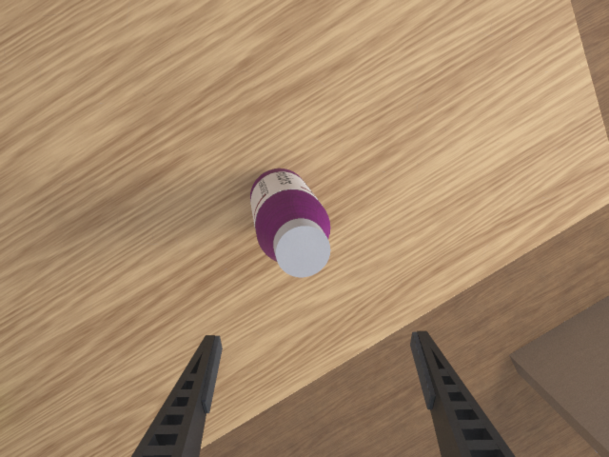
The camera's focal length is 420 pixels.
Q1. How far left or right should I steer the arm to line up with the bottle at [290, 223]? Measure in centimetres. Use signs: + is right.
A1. -1

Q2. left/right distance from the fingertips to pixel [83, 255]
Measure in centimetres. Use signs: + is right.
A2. -18

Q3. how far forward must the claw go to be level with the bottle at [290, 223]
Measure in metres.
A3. 0.09

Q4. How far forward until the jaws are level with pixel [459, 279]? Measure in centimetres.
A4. 20

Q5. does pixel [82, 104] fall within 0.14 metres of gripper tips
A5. no

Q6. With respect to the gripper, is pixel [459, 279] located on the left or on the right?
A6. right

